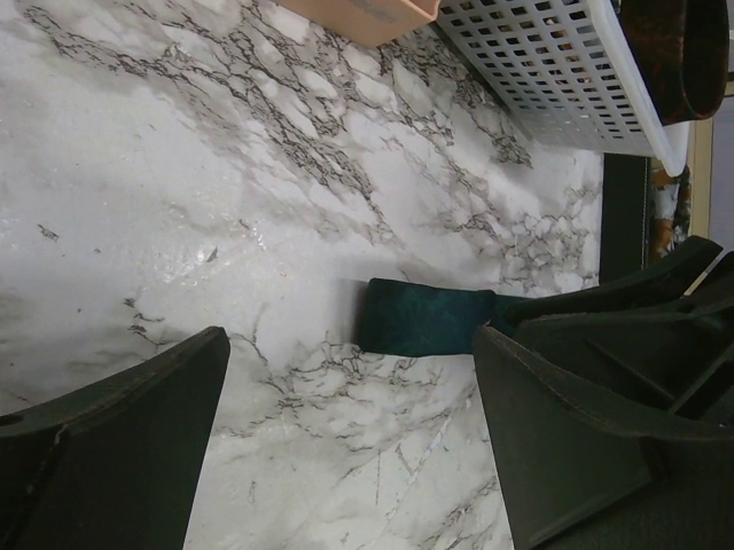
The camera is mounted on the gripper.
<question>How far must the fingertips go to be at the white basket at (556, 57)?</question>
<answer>It measures 21.4 cm.</answer>
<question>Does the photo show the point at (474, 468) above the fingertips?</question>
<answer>No.</answer>
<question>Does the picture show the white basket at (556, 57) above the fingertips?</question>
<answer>Yes.</answer>
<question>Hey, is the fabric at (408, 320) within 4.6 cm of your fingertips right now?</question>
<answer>No</answer>
